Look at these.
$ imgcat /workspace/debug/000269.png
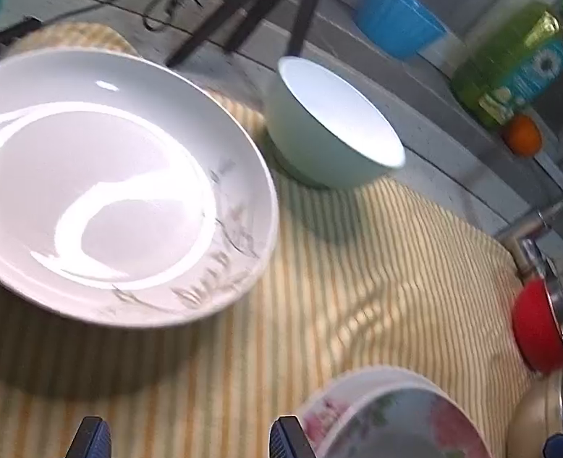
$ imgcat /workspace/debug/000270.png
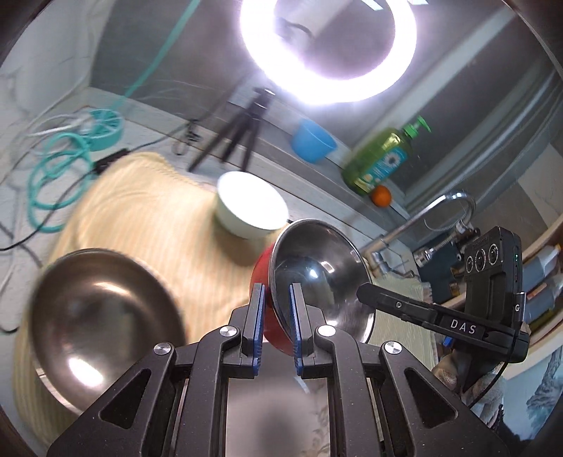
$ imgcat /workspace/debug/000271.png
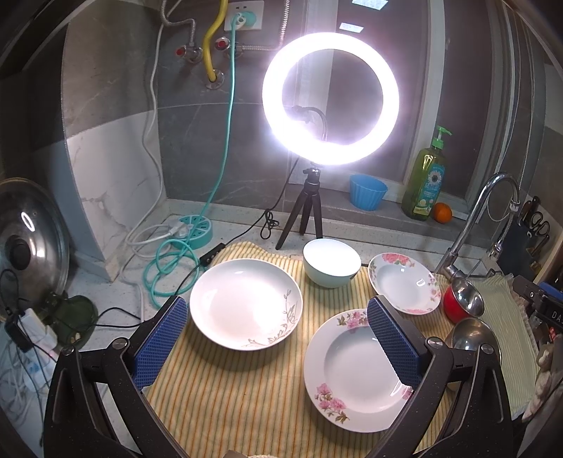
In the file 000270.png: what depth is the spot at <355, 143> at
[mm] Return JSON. {"value_mm": 551}
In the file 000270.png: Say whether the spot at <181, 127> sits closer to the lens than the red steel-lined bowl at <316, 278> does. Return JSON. {"value": false}
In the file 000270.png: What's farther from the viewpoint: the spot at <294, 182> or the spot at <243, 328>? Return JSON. {"value": "spot at <294, 182>"}
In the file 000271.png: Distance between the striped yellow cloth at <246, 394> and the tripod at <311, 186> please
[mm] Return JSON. {"value_mm": 370}
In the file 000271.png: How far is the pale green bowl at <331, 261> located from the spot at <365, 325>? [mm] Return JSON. {"value_mm": 122}
